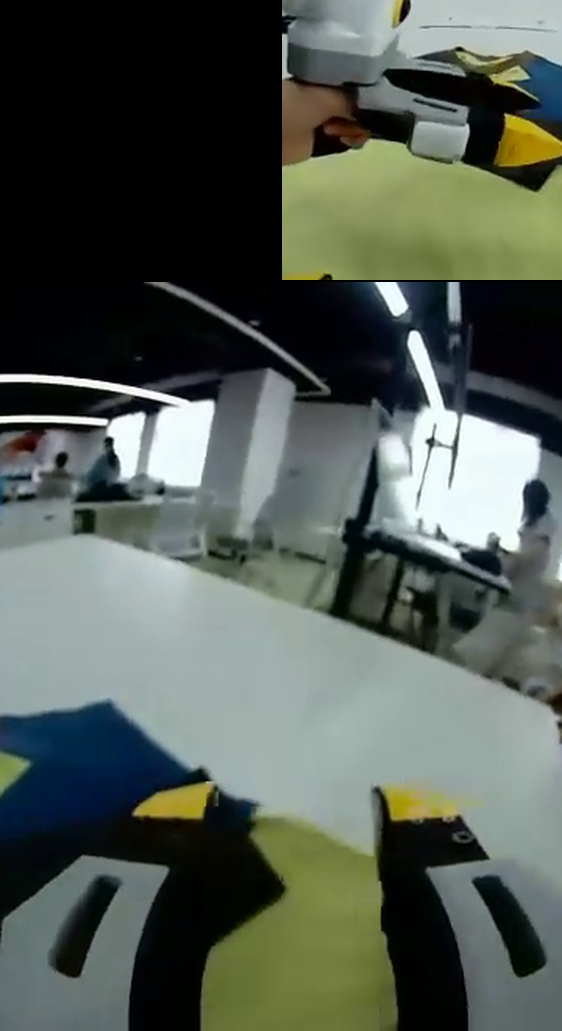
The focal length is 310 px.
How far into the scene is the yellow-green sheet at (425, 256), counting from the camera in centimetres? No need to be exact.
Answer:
24 cm
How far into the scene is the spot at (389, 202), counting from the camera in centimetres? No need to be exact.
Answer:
29 cm
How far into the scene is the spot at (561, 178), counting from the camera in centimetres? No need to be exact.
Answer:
25 cm
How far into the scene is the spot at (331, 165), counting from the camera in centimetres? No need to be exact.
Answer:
36 cm
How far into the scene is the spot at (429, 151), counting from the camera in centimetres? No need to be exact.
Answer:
16 cm
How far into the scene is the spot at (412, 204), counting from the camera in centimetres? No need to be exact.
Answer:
28 cm
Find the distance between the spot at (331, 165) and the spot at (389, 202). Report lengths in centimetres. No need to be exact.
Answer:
11 cm
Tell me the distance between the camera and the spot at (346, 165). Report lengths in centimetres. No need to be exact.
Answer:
35 cm
